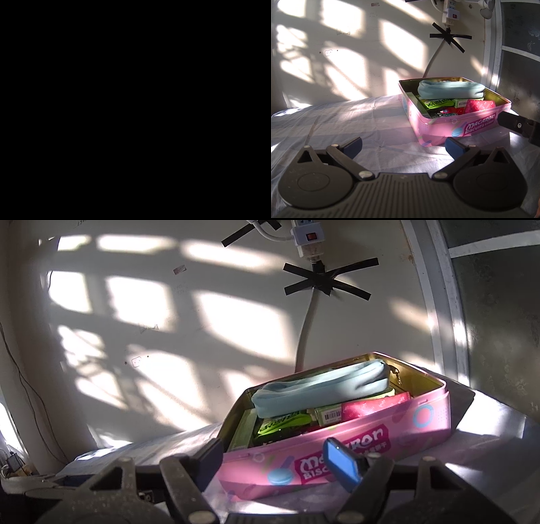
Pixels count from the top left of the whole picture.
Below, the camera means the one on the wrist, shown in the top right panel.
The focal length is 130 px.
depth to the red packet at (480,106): 33 cm.
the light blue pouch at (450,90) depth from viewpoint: 35 cm.
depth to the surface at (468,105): 35 cm.
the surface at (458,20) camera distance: 45 cm.
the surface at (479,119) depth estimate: 26 cm.
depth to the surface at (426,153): 25 cm.
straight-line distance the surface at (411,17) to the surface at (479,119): 45 cm.
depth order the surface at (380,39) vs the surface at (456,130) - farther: The surface at (380,39).
